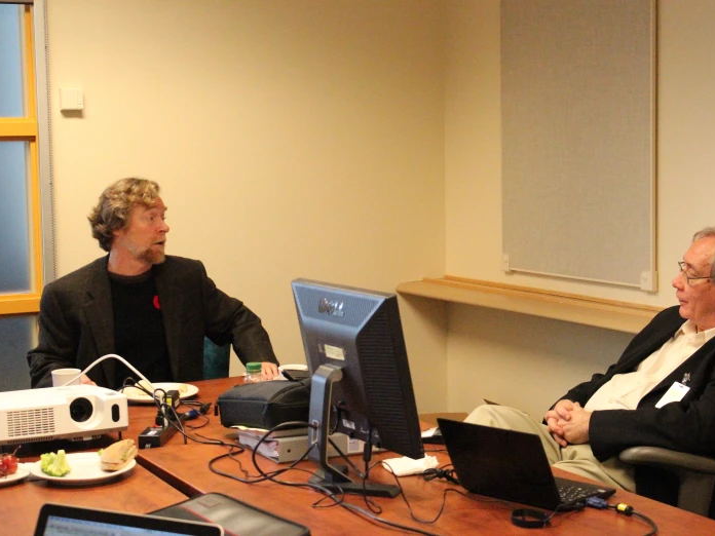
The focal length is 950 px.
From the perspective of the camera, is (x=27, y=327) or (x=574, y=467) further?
(x=27, y=327)

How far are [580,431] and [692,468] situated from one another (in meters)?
0.37

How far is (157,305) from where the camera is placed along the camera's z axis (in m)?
3.53

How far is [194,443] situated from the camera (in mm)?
2494

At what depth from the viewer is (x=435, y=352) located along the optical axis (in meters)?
5.35

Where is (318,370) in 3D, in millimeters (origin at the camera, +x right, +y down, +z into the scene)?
(-85, 226, 2099)

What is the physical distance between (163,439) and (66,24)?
95.9 inches

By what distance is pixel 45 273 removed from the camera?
424 cm

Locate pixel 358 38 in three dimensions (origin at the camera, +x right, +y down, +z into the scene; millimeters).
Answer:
(3, -1196, 4953)

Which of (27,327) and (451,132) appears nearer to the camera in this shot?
(27,327)

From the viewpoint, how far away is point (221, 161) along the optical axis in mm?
4635

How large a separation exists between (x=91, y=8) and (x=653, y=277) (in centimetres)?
273

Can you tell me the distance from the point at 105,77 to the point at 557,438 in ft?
8.70

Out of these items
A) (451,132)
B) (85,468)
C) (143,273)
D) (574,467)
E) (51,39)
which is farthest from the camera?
(451,132)

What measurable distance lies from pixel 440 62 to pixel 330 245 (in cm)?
120

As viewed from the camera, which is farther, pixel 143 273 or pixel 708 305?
pixel 143 273

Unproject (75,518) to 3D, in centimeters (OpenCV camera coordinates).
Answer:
(-39, 35, 131)

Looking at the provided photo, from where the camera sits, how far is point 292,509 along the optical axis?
1981 millimetres

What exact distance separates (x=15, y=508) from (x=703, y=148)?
2.92m

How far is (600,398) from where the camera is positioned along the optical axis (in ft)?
10.3

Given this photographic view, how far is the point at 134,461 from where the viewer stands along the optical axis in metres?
2.26

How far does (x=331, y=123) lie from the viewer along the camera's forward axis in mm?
4925

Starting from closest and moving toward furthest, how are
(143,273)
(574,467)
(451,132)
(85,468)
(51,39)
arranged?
(85,468) < (574,467) < (143,273) < (51,39) < (451,132)
